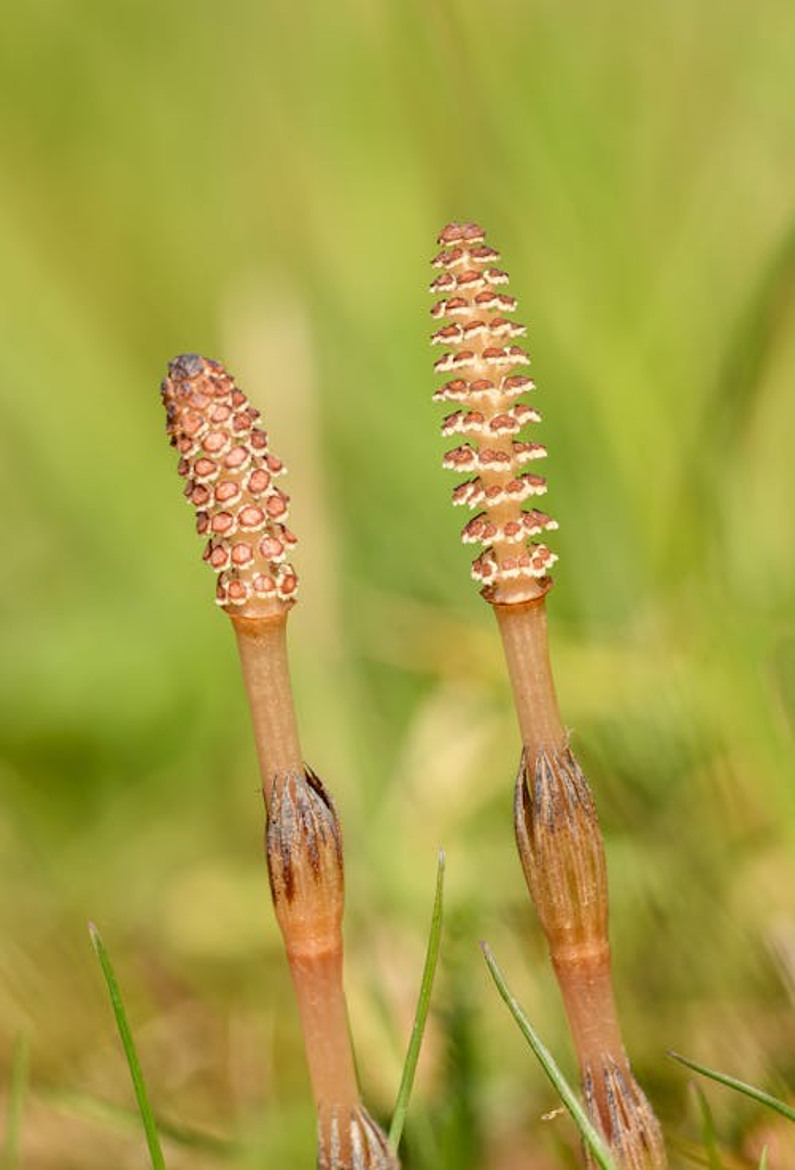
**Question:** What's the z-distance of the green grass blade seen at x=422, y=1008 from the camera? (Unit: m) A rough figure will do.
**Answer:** 0.25 m

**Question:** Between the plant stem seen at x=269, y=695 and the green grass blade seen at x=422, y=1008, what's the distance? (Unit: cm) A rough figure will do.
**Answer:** 3 cm

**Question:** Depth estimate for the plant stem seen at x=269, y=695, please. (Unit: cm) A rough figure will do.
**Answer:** 25 cm

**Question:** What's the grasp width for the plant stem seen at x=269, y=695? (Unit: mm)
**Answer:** 4 mm

